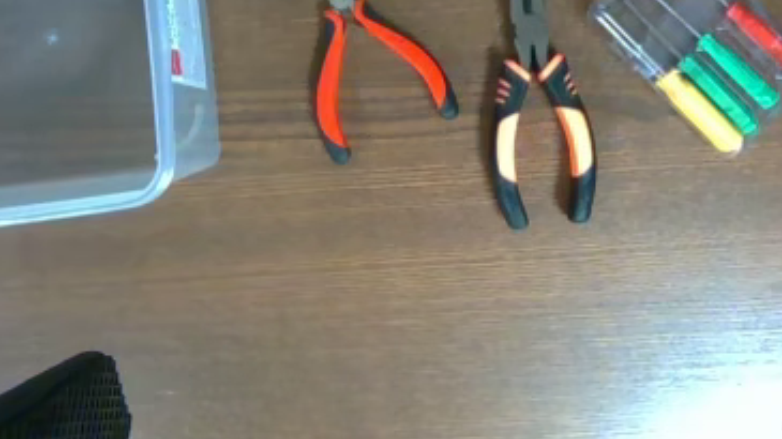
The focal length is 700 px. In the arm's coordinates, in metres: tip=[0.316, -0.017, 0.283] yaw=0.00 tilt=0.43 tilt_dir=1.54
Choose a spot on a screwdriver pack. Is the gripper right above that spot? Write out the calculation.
Screwdriver pack: at (693, 33)
Spot straight below the gripper: (451, 200)
Gap right in the picture ~ 0.133 m
Gap up in the picture ~ 0.094 m
Picture right, in the arm's axes = (cos(yaw), sin(yaw)) = (cos(0.00), sin(0.00)) = (1.000, 0.000)
Picture up, in the arm's axes = (-sin(yaw), cos(yaw)) = (0.000, 1.000)
Move = gap right * picture right + gap up * picture up = 0.133 * (1.000, 0.000) + 0.094 * (0.000, 1.000) = (0.133, 0.094) m
New position = tip + move = (0.316, -0.017) + (0.133, 0.094) = (0.449, 0.077) m
Length of the move = sqrt(0.133**2 + 0.094**2) = 0.163 m
Lined up (within 0.02 m)? 0.163 >= 0.02, so no
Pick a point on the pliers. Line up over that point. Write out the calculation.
Pliers: at (536, 61)
Spot straight below the gripper: (451, 200)
Gap right in the picture ~ 0.046 m
Gap up in the picture ~ 0.077 m
Picture right, in the arm's axes = (cos(yaw), sin(yaw)) = (cos(0.00), sin(0.00)) = (1.000, 0.000)
Picture up, in the arm's axes = (-sin(yaw), cos(yaw)) = (0.000, 1.000)
Move = gap right * picture right + gap up * picture up = 0.046 * (1.000, 0.000) + 0.077 * (0.000, 1.000) = (0.046, 0.077) m
New position = tip + move = (0.316, -0.017) + (0.046, 0.077) = (0.362, 0.060) m
Length of the move = sqrt(0.046**2 + 0.077**2) = 0.090 m
Lined up to begin with (within 0.02 m)? 0.090 >= 0.02, so no
